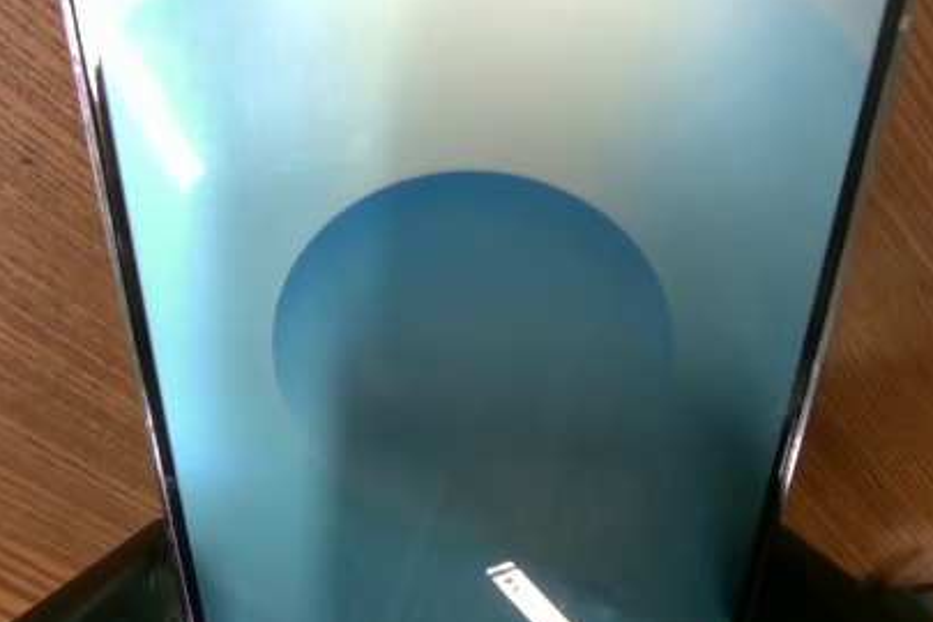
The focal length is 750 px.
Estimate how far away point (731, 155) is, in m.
0.07
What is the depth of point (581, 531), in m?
0.09
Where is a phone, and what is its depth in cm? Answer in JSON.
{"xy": [482, 107], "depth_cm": 6.6}
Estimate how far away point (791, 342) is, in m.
0.07
